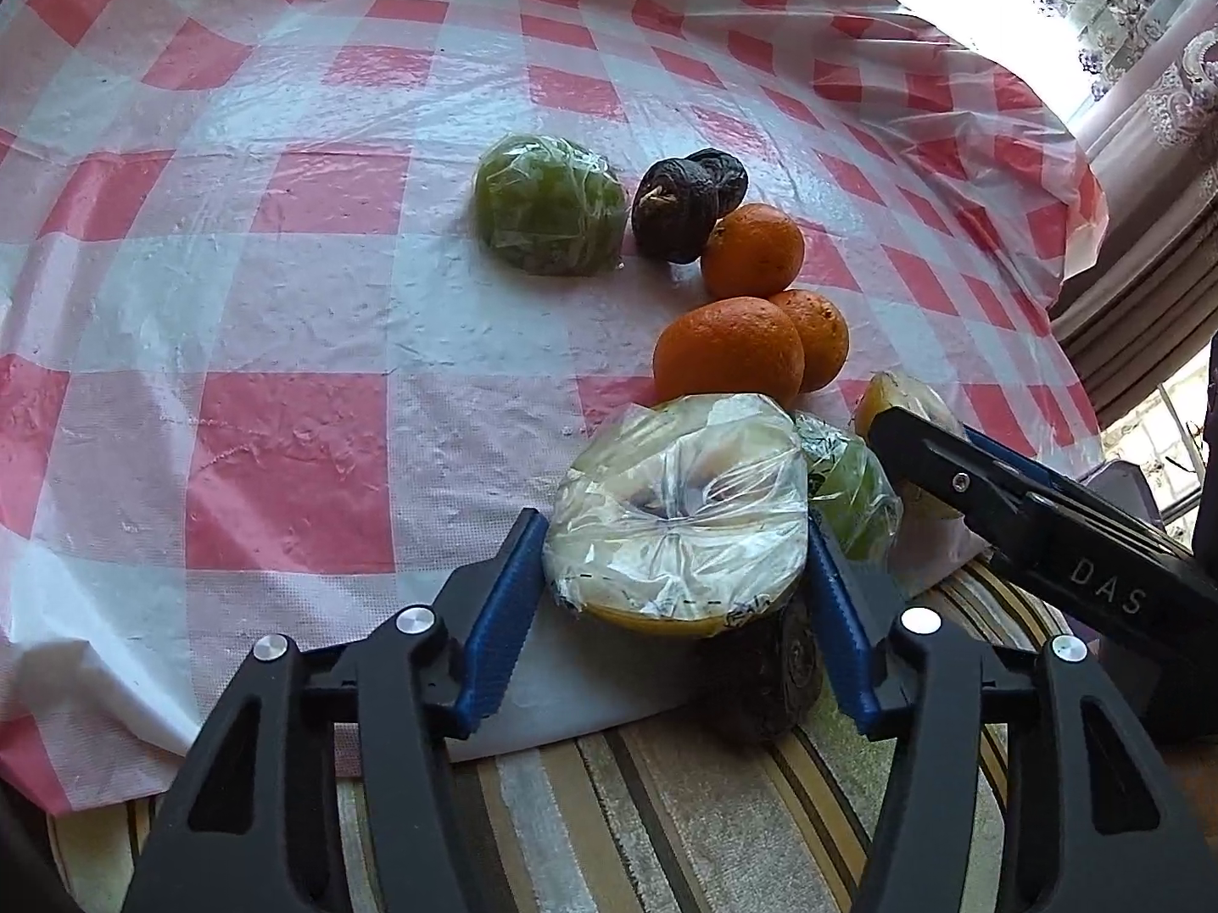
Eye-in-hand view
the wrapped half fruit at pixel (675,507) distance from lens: 11 cm
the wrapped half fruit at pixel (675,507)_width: 5 cm
